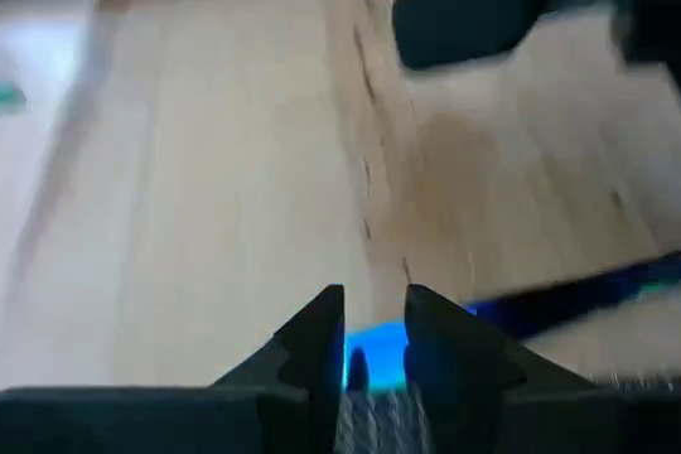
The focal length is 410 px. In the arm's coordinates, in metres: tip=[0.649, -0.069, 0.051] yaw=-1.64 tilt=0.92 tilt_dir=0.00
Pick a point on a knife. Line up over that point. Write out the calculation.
Knife: pixel (373, 351)
Going straight down, the gripper lands at: (378, 337)
Error right in the picture ≈ -0.002 m
Error up in the picture ≈ -0.004 m
Picture right, in the arm's axes = (cos(yaw), sin(yaw)) = (cos(-1.64), sin(-1.64)) = (-0.069, -0.998)
Picture up, in the arm's axes = (-sin(yaw), cos(yaw)) = (0.998, -0.069)
Move = error right · picture right + error up · picture up = -0.002 · (-0.069, -0.998) + (-0.004) · (0.998, -0.069) = (-0.004, 0.002) m
New position = tip + move = (0.649, -0.069) + (-0.004, 0.002) = (0.645, -0.067) m
Length of the move = √((-0.004)² + 0.002²) = 0.004 m
Lined up before the move (within 0.02 m)? 0.004 < 0.02, so yes
